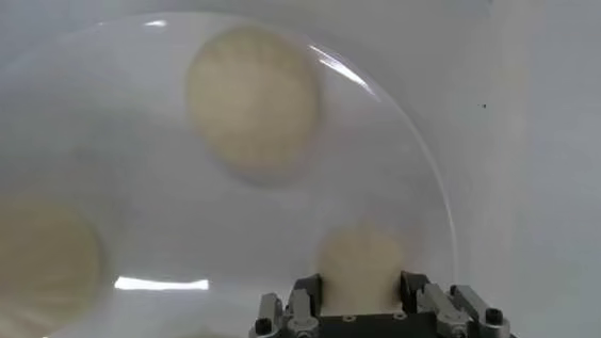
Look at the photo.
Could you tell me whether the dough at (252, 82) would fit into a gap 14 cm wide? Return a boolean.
True
